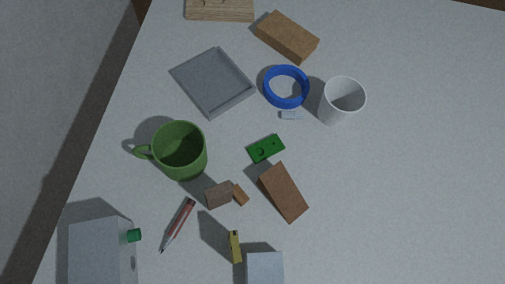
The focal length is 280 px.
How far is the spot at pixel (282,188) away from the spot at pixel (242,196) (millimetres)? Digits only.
70

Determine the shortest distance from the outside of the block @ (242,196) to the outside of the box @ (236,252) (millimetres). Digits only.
48

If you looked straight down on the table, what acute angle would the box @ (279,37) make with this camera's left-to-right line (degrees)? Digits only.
39

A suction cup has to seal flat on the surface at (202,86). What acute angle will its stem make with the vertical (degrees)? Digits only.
0

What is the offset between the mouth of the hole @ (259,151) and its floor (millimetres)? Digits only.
7

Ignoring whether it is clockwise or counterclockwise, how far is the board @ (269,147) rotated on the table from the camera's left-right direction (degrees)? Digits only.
30

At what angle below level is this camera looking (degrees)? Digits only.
66

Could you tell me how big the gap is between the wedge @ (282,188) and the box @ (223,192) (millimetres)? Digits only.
53

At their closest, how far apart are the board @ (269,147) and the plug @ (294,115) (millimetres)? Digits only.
37

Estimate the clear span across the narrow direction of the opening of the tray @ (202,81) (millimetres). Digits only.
106

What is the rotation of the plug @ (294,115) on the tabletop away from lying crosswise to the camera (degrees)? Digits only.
1

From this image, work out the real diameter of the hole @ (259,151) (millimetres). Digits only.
17

